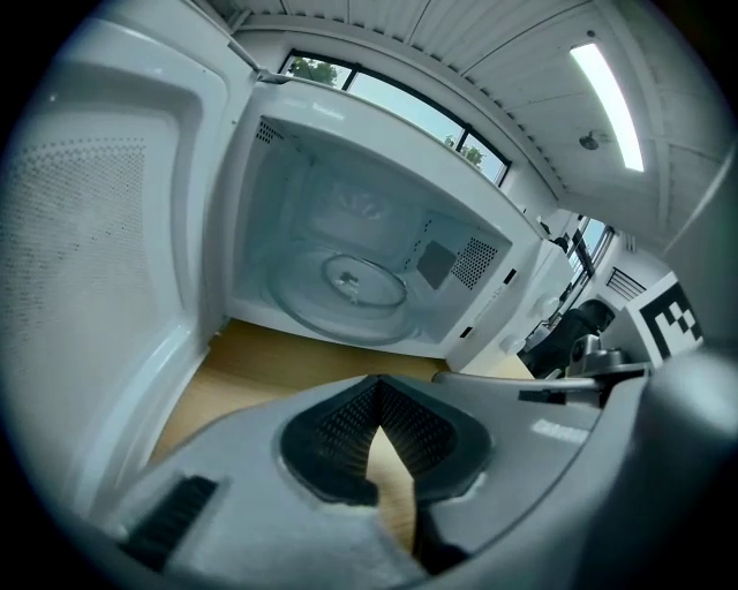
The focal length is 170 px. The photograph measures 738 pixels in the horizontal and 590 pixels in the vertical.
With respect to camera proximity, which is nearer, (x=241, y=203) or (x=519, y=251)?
(x=241, y=203)

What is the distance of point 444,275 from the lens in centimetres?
26.5

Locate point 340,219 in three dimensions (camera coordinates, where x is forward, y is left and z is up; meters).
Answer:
(0.350, 0.063, 0.158)

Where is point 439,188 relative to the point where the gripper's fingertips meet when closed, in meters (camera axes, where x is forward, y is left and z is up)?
(0.025, -0.053, 0.147)

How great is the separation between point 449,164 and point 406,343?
21.1 centimetres

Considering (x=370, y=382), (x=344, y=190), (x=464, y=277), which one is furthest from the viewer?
(x=344, y=190)

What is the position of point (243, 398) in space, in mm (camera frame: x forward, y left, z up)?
(117, 109, -91)

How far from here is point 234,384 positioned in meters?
0.123

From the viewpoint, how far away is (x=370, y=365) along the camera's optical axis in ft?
0.679

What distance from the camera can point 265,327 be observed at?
18.7 cm

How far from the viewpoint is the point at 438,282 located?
274 millimetres

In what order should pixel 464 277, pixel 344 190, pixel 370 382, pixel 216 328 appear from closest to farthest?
pixel 370 382, pixel 216 328, pixel 464 277, pixel 344 190

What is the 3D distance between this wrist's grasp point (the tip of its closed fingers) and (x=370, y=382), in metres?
0.014

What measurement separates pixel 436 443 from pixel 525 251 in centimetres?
23.8

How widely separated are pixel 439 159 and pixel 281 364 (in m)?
0.243

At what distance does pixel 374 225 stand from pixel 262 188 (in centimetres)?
25.1

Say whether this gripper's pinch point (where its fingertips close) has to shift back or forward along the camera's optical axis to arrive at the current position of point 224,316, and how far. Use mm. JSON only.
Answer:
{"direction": "forward", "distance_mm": 45}

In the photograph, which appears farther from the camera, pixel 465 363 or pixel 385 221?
pixel 385 221

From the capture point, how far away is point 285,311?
0.173 m

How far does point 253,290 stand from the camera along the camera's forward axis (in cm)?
17.1

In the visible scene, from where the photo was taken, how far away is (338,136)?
0.104 m

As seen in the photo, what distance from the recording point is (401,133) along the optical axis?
0.343 feet

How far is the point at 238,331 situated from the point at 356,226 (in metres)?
0.297

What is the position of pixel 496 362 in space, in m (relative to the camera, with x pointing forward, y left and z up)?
(0.251, -0.217, -0.119)

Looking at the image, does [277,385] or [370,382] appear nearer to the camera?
[370,382]

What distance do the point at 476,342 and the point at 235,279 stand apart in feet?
1.045

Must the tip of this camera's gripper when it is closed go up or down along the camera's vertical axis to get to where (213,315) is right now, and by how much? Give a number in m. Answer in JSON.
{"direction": "up", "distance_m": 0.033}
